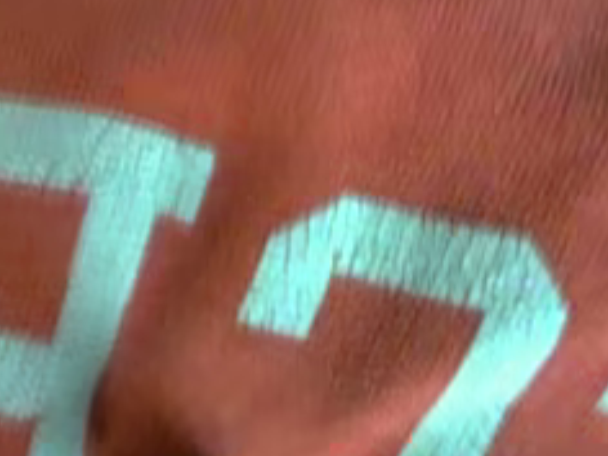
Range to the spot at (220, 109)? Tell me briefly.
0.091 m or so.
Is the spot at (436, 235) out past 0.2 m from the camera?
No.
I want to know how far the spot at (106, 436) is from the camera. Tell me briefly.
Depth: 0.088 m.
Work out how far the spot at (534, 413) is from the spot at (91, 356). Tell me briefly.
Looks like 0.050 m.
